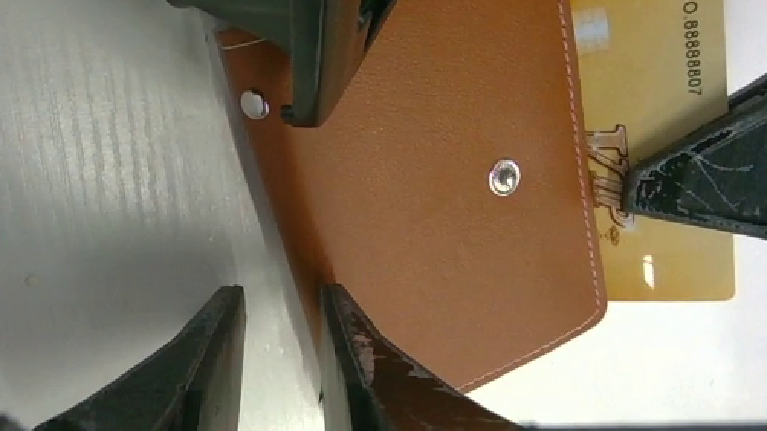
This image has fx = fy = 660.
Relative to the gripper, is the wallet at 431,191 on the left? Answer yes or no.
No
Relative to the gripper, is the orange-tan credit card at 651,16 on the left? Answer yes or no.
No
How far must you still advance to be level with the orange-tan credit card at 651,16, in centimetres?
5 centimetres
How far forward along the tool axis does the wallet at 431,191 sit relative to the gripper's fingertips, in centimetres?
2 centimetres
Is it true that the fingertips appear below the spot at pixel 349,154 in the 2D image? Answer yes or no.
Yes
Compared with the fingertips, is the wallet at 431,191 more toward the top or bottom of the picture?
Top
